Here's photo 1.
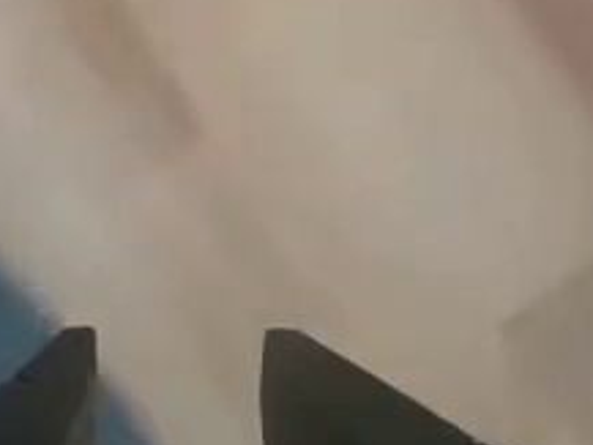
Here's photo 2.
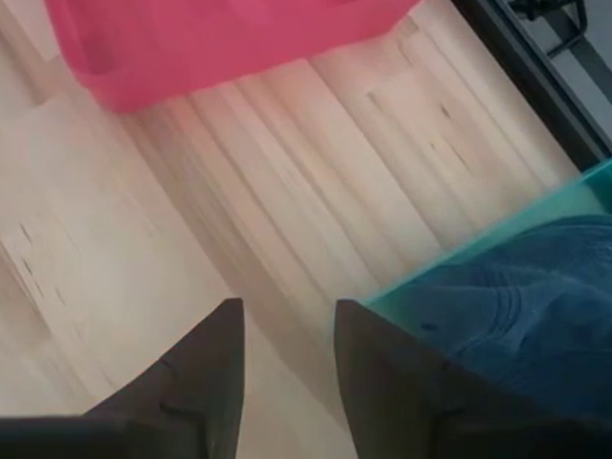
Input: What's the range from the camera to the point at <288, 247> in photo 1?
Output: 307 millimetres.
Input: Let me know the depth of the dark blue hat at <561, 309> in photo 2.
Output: 276 millimetres.
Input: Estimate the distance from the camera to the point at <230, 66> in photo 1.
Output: 309 millimetres.
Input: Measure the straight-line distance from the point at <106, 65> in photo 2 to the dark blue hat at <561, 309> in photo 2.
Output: 327 millimetres.
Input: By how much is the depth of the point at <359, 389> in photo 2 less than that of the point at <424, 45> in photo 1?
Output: 224 millimetres.
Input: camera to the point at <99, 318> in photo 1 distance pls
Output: 299 millimetres.
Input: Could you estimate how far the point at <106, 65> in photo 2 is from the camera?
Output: 327 millimetres.
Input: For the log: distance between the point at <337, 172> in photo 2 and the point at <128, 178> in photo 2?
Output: 148 millimetres.
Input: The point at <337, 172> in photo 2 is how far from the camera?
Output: 353 millimetres.
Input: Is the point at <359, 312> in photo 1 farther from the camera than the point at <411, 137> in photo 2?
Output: No.
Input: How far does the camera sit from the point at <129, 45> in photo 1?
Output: 305 millimetres.
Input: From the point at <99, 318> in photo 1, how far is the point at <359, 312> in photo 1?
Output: 87 millimetres.
